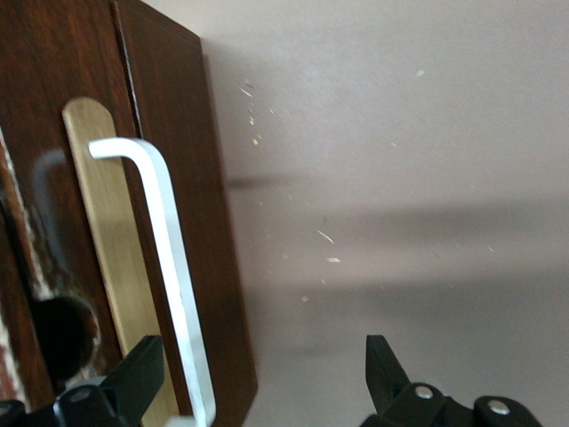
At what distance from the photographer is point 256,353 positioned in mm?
348

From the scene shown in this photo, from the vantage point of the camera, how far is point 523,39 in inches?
9.66

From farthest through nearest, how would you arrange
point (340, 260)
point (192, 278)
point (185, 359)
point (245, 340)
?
point (245, 340)
point (340, 260)
point (192, 278)
point (185, 359)

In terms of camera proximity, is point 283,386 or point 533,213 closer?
point 533,213

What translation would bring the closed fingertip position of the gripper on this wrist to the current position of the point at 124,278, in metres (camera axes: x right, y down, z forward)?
(-0.073, -0.031, 0.012)

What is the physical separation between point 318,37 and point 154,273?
0.218 meters

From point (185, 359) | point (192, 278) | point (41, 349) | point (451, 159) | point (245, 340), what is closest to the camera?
point (41, 349)

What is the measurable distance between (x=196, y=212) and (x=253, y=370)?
18.4 centimetres

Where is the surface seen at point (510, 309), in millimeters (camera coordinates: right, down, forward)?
(186, 76, 285)

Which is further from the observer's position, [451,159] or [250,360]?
[250,360]

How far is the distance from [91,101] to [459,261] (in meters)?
0.283

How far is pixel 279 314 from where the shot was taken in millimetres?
333

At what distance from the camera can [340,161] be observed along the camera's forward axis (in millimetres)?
291

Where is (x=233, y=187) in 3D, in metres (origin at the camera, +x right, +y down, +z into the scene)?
(-0.049, -0.028, 0.316)

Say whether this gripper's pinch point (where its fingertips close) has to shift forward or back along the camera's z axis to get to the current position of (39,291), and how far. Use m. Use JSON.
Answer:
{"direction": "back", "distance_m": 0.030}

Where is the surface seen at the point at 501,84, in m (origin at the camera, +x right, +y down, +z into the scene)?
(0.160, -0.098, 0.254)

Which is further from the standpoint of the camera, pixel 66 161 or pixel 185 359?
pixel 185 359

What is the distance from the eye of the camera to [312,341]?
33.1 centimetres

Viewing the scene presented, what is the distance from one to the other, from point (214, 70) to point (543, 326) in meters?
0.351

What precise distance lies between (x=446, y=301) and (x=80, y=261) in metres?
0.275

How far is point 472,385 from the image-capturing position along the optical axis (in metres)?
0.306

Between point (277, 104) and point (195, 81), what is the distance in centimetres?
7.0

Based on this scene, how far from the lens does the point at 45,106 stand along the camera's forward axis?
0.144 meters

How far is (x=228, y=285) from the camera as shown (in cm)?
30.5

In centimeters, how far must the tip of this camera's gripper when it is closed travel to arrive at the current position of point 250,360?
19.6

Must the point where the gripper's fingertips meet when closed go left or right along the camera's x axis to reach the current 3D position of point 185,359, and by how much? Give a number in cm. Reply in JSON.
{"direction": "left", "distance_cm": 4.2}

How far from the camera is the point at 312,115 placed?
28.8cm
